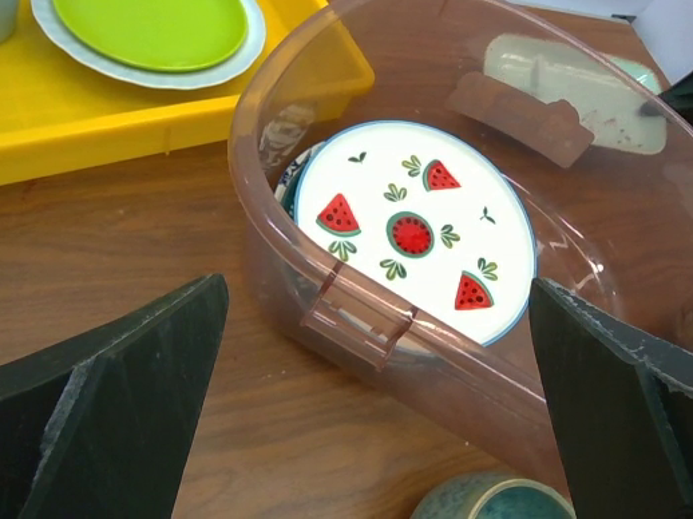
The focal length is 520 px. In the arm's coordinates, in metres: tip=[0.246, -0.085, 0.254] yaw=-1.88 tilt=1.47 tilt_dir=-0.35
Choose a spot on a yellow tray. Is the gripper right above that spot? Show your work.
Yellow tray: pixel (40, 141)
Where the gripper would land: (247, 445)
Offset right in the image ≈ -0.163 m
Offset up in the image ≈ 0.154 m
Image right, in the arm's axes = (cos(yaw), sin(yaw)) = (cos(-1.88), sin(-1.88)) = (-0.304, -0.953)
Image up, in the arm's axes = (-sin(yaw), cos(yaw)) = (0.953, -0.304)
Move = offset right × image right + offset up × image up = -0.163 × (-0.304, -0.953) + 0.154 × (0.953, -0.304) = (0.196, 0.109) m
New position = tip + move = (0.246, -0.085) + (0.196, 0.109) = (0.442, 0.024) m
Distance to move = √(0.196² + 0.109²) = 0.224 m
Lined up (within 0.02 m)? 0.224 ≥ 0.02, so no
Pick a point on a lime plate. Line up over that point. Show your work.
Lime plate: pixel (147, 7)
Where the gripper would land: (247, 445)
Offset right in the image ≈ -0.145 m
Offset up in the image ≈ 0.329 m
Image right, in the arm's axes = (cos(yaw), sin(yaw)) = (cos(-1.88), sin(-1.88)) = (-0.304, -0.953)
Image up, in the arm's axes = (-sin(yaw), cos(yaw)) = (0.953, -0.304)
Move = offset right × image right + offset up × image up = -0.145 × (-0.304, -0.953) + 0.329 × (0.953, -0.304) = (0.358, 0.038) m
New position = tip + move = (0.246, -0.085) + (0.358, 0.038) = (0.604, -0.047) m
Distance to move = √(0.358² + 0.038²) = 0.360 m
Already lined up (within 0.02 m)? 0.360 ≥ 0.02, so no
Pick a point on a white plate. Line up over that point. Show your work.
White plate: pixel (213, 76)
Where the gripper would land: (247, 445)
Offset right in the image ≈ -0.078 m
Offset up in the image ≈ 0.271 m
Image right, in the arm's axes = (cos(yaw), sin(yaw)) = (cos(-1.88), sin(-1.88)) = (-0.304, -0.953)
Image up, in the arm's axes = (-sin(yaw), cos(yaw)) = (0.953, -0.304)
Move = offset right × image right + offset up × image up = -0.078 × (-0.304, -0.953) + 0.271 × (0.953, -0.304) = (0.282, -0.008) m
New position = tip + move = (0.246, -0.085) + (0.282, -0.008) = (0.528, -0.093) m
Distance to move = √(0.282² + (-0.008)²) = 0.282 m
Already lined up (within 0.02 m)? 0.282 ≥ 0.02, so no
